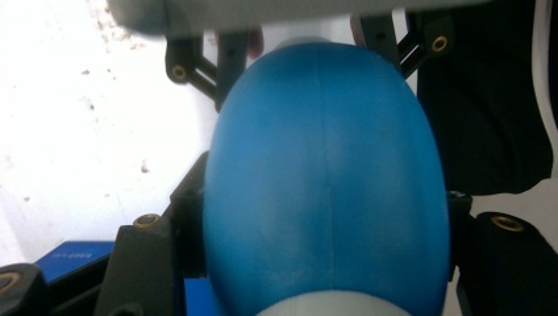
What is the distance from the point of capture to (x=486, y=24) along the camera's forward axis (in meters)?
0.29

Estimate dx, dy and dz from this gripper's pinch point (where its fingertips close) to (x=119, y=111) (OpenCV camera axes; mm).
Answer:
(-161, -52, 154)

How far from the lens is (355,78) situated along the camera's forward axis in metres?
0.07

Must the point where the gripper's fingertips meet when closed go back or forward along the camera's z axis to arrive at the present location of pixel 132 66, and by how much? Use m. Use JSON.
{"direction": "forward", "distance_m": 0.139}

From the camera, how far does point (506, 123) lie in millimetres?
304

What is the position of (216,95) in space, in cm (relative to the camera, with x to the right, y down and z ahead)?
(-2.1, -2.1, 9.6)

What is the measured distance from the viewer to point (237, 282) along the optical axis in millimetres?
64

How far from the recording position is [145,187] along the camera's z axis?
294 mm

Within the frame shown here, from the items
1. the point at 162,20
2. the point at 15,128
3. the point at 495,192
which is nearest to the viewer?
the point at 162,20

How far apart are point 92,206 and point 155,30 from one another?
28.7 cm

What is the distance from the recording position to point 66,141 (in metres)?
0.29

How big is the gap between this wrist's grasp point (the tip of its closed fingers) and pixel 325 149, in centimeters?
5.1

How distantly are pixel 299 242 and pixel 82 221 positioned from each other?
0.35 metres

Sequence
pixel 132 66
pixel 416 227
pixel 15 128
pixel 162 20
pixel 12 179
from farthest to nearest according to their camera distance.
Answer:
pixel 12 179 → pixel 15 128 → pixel 132 66 → pixel 162 20 → pixel 416 227

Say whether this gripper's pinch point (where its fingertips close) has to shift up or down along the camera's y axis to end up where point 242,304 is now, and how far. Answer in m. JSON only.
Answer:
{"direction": "down", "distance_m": 0.025}

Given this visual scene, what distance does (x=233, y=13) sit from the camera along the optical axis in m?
0.09

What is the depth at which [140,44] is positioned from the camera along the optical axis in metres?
0.24

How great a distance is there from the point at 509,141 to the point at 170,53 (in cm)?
36.1

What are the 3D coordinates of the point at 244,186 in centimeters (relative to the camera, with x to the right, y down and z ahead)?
(-0.8, 0.6, 6.6)

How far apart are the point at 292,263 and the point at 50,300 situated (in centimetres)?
5.3

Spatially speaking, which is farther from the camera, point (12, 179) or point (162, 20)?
point (12, 179)

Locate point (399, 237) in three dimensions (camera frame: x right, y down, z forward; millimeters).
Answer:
(26, 17, 61)

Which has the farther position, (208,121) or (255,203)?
(208,121)

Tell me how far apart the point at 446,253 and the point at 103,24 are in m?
0.29

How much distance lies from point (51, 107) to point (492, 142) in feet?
1.52

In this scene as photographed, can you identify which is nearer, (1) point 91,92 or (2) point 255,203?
(2) point 255,203

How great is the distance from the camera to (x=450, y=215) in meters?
0.08
